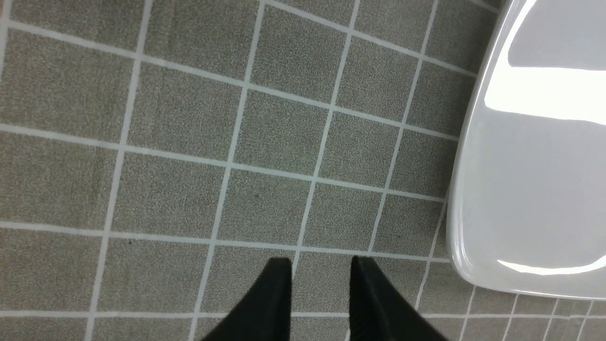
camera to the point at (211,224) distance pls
0.202 m
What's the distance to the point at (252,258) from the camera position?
0.214 m
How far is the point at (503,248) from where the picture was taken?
0.282 m
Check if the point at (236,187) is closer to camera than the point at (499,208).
Yes
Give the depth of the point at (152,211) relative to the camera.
0.189 m
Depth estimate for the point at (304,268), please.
0.229 m
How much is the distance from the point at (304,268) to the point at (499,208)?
0.136 m
